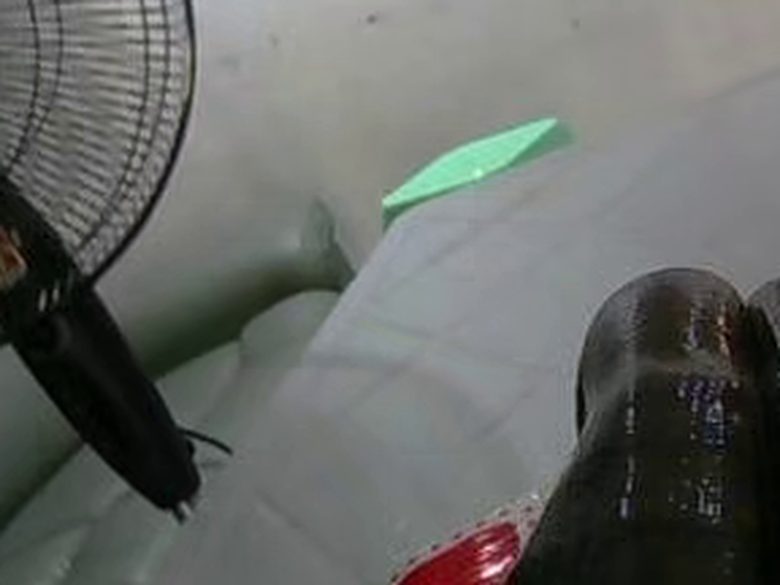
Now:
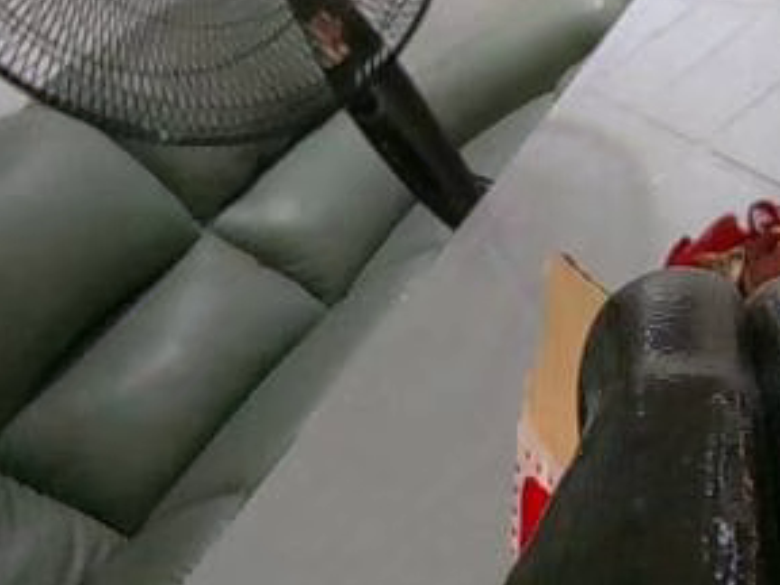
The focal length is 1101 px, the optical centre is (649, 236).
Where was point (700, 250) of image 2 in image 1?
hidden
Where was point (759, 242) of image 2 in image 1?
out of view
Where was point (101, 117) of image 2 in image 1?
out of view
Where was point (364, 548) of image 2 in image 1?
out of view
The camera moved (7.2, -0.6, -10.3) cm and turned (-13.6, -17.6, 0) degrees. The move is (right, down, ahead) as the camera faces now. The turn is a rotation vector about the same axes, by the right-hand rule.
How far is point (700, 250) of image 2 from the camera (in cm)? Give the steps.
In image 1: hidden, so can't triangulate
Depth ≈ 36.3 cm
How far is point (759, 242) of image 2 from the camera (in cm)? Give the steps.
In image 1: out of view, so can't triangulate
Depth ≈ 34.5 cm
